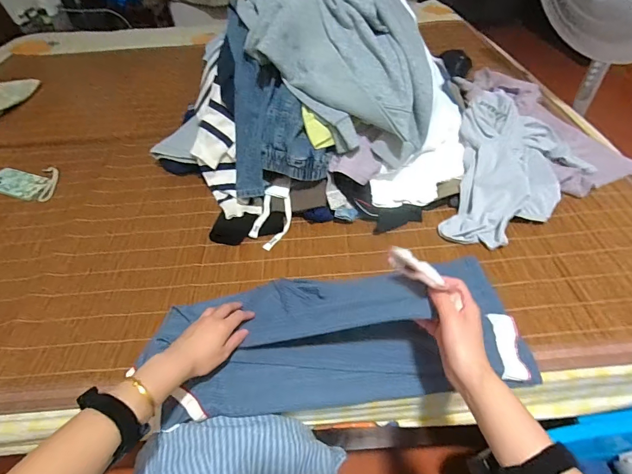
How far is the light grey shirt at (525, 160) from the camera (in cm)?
73.8
